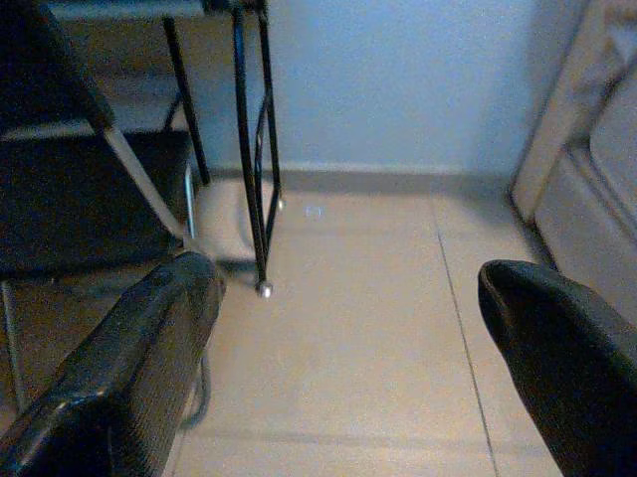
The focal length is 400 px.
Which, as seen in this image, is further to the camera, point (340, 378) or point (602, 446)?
point (340, 378)

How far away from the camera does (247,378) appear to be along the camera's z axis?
0.800 meters

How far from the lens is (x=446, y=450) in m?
0.710

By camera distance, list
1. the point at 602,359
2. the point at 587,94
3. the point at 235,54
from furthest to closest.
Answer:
1. the point at 587,94
2. the point at 235,54
3. the point at 602,359

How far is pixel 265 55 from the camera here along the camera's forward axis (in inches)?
36.19

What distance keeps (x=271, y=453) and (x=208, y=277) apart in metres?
0.723

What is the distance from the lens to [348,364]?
819 mm

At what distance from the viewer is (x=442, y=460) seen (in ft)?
2.285

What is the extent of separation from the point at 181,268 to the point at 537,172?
43.31 inches

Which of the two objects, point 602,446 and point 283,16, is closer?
point 602,446

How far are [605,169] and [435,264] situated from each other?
39.4cm

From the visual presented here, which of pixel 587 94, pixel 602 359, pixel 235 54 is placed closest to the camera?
pixel 602 359

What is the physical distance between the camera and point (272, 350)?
0.836 metres

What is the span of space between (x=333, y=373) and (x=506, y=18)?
2.799ft

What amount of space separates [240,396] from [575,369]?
30.98 inches

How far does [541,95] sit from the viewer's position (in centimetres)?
101.0

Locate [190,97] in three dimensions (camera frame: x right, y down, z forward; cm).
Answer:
(-31.3, -34.4, 100.1)

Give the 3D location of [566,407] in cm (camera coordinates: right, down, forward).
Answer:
(4.4, 3.0, 7.1)

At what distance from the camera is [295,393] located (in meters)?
0.782

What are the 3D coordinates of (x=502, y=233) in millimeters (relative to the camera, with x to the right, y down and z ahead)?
(485, -9, 1060)

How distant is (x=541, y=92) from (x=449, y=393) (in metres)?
0.761

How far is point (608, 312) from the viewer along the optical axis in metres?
0.070

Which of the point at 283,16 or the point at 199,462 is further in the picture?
the point at 283,16
